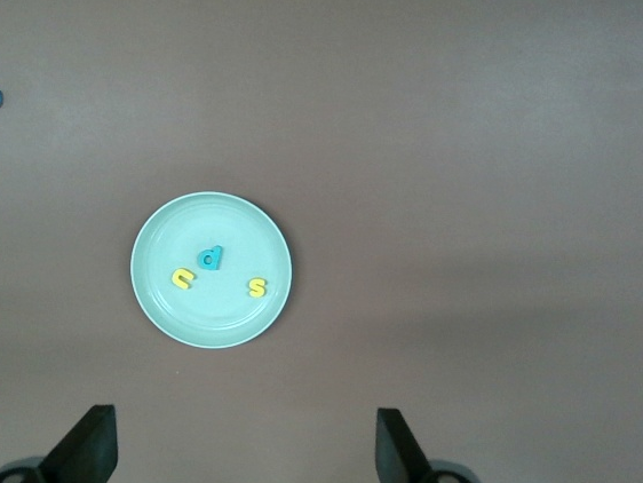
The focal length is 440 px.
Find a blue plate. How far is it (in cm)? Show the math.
Pixel: (212, 266)
Edge pixels: (131, 270), (291, 270)
Apparent size = 291 - 131 = 160 px
Physical size ≈ 19.9 cm
Depth = focal length · physical size / apparent size = 440 · 19.9 / 160 = 54.7 cm
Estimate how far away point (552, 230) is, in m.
0.56
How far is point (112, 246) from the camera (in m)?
0.57
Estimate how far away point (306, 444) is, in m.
0.62
